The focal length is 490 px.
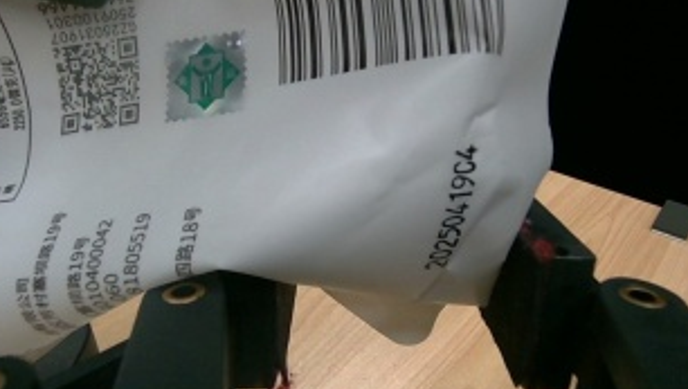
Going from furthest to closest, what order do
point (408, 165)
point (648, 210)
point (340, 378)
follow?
point (648, 210)
point (340, 378)
point (408, 165)

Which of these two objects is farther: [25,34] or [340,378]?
[340,378]

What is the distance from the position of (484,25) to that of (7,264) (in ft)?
0.240

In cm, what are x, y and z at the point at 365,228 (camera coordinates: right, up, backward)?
(0.3, -0.4, -6.2)

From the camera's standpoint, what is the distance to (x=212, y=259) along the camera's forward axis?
0.064 metres

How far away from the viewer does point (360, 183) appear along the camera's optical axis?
60 millimetres

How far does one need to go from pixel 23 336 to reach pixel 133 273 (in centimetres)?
2.3

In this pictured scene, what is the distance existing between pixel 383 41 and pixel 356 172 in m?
0.017

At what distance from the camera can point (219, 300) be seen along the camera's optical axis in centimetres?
6.2

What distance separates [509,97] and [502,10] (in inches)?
0.42

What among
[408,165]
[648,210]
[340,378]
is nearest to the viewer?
[408,165]

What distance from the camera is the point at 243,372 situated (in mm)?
73

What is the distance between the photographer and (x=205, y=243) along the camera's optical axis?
0.212ft

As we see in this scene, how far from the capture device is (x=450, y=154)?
6.0 cm

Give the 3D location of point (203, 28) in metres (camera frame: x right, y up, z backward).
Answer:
(-0.019, 0.022, -0.065)

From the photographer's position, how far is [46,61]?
6.7 centimetres

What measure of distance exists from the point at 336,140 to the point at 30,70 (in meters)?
0.045

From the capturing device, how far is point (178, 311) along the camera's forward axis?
6.1 centimetres

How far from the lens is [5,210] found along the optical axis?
70 millimetres

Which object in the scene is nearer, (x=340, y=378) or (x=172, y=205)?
(x=172, y=205)

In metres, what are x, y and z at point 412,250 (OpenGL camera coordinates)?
(0.009, -0.007, -0.065)

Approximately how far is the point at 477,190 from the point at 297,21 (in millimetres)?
32
